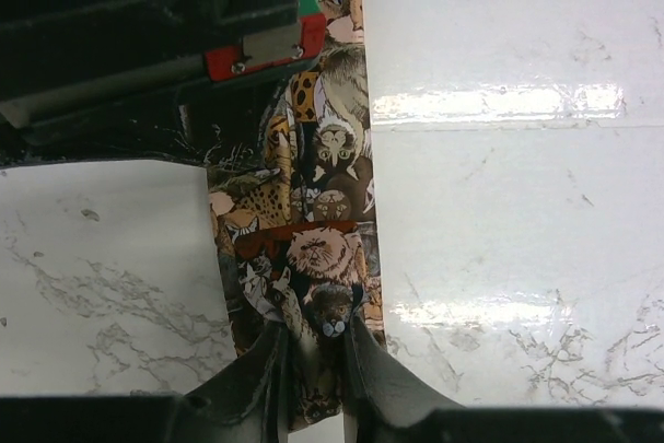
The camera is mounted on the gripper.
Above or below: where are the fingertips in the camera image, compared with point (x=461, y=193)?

below

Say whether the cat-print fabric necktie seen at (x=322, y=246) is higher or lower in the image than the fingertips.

higher

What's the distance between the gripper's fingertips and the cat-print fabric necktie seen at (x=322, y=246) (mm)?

31 millimeters

